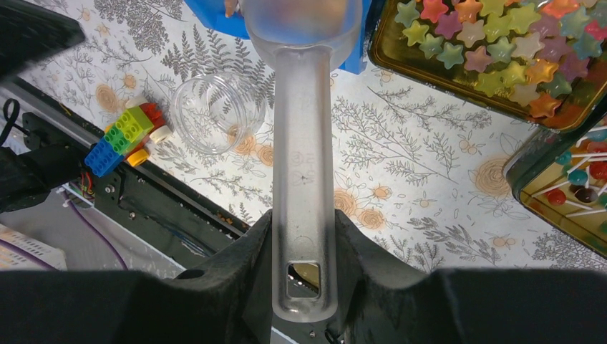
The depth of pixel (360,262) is 8.1 centimetres.
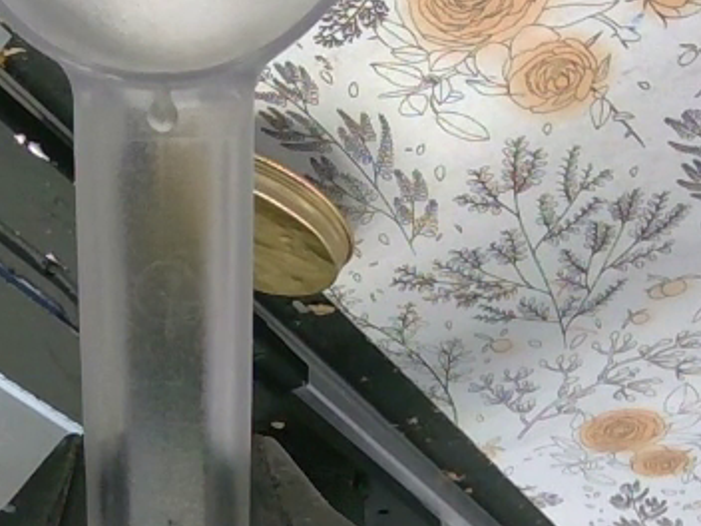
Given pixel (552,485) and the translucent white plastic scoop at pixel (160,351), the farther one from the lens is pixel (552,485).
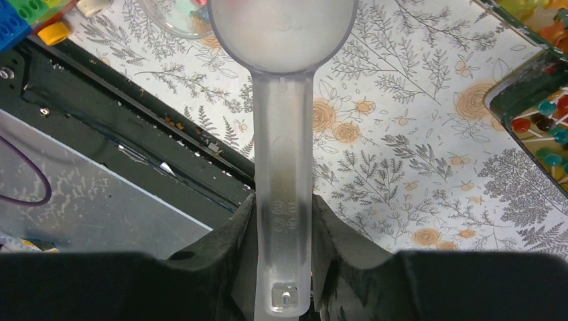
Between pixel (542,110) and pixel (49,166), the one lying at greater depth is pixel (49,166).
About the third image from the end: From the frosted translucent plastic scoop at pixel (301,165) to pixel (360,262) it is 5.2 centimetres.
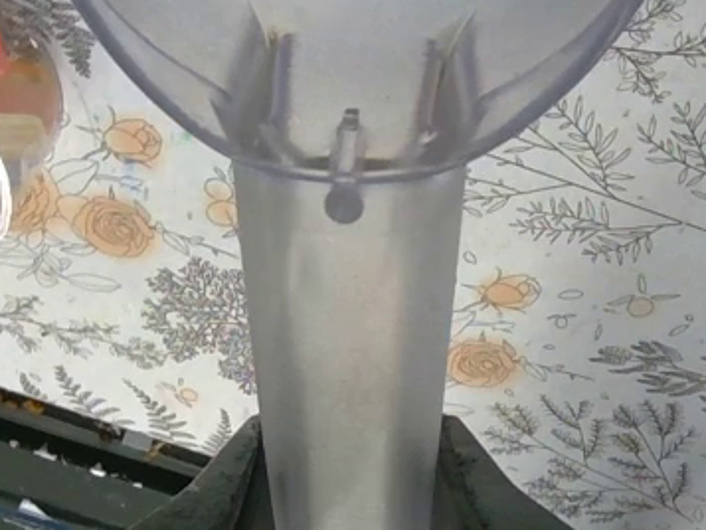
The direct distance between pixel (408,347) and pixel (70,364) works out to 29.6 centimetres.
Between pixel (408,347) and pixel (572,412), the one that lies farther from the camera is pixel (572,412).
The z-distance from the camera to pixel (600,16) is 7.6 centimetres.
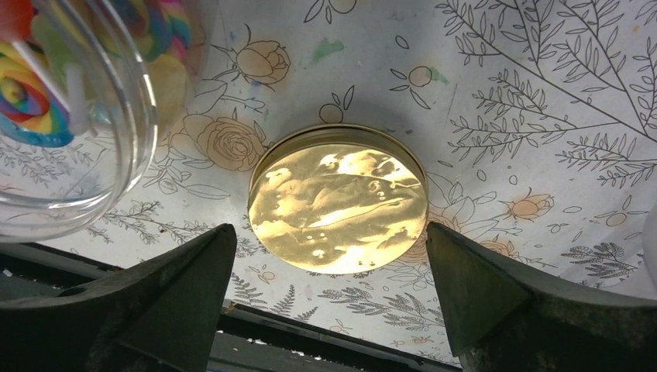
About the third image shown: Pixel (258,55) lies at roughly 9.7 centimetres from the camera.
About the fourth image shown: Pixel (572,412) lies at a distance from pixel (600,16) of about 29.2 centimetres.
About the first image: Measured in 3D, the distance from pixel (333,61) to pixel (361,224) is 26.9 centimetres.
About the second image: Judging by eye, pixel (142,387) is 11.3 centimetres from the camera.
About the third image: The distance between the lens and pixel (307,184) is 12.0 centimetres.
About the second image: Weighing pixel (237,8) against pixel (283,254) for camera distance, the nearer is pixel (237,8).
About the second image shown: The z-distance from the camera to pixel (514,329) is 38.7 centimetres.
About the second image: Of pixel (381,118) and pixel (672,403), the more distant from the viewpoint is pixel (672,403).
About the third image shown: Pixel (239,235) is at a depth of 9.1 centimetres.
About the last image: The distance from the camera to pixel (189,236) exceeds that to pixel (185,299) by 8.0 centimetres.
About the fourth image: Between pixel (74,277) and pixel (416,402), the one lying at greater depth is pixel (74,277).
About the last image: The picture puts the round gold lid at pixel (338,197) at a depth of 13.5 centimetres.
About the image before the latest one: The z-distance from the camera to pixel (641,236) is 28.8 centimetres.
